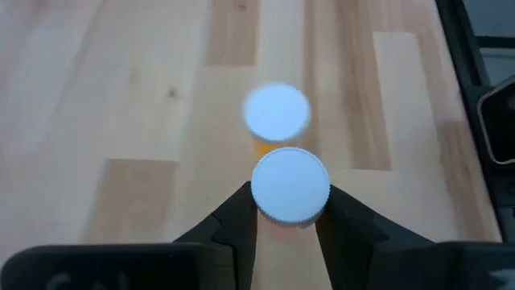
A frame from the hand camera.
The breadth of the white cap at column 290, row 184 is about 26 mm.
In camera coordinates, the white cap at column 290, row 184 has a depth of 87 mm.
